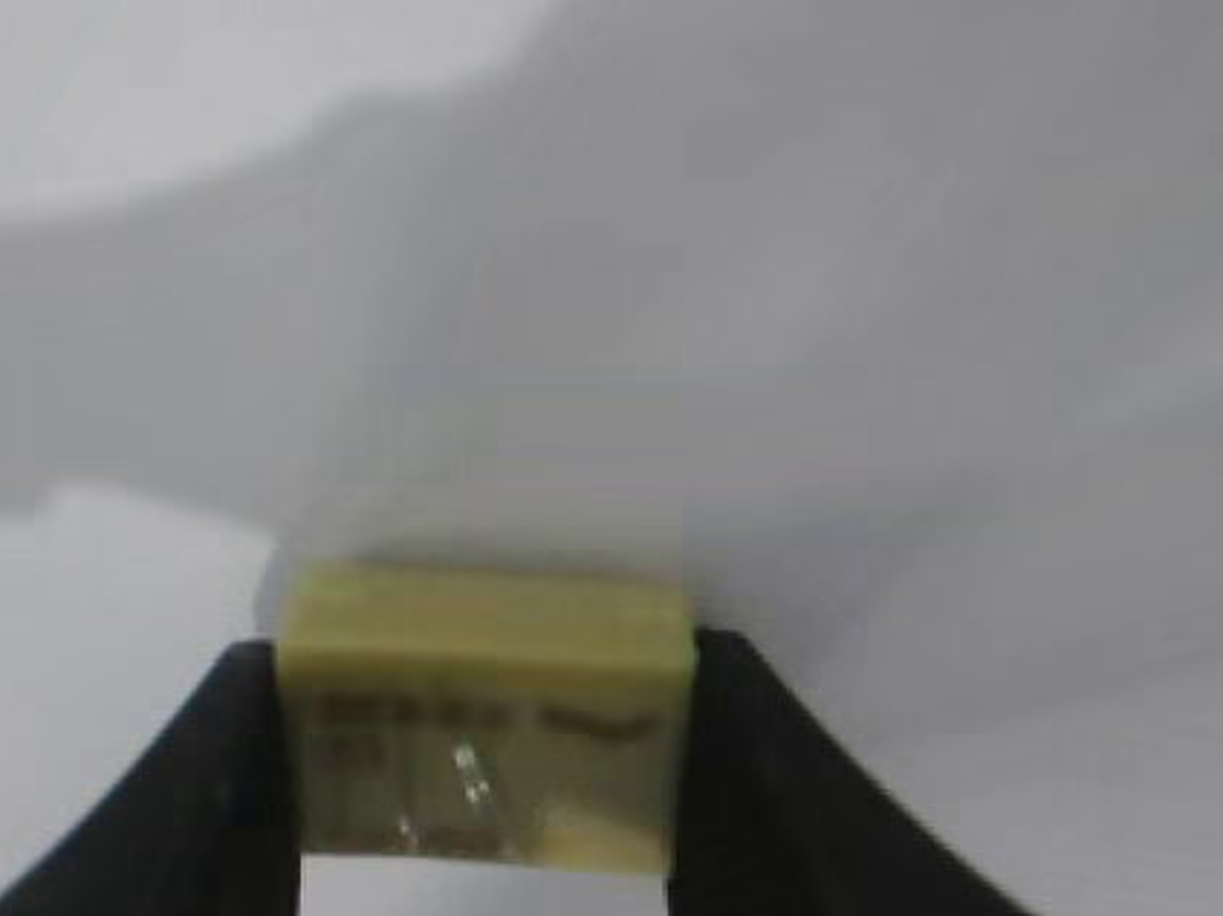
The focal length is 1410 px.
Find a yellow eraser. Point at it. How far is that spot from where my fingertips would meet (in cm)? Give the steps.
Where the fingertips would meet: pixel (490, 746), depth: about 12.1 cm
Yellow eraser: pixel (475, 718), depth: about 10.6 cm
Forward = object depth - fingertip depth = 10.6 - 12.1 = -1.5 cm
Right of the fingertips: about -0.1 cm
Down from the fingertips: about -0.5 cm
Distance = sqrt(forward^2 + right^2 + down^2) = sqrt((-1.5)^2 + (-0.1)^2 + (-0.5)^2) = 1.6 cm
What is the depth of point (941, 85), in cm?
9.8
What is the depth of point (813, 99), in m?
0.10
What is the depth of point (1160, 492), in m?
0.11
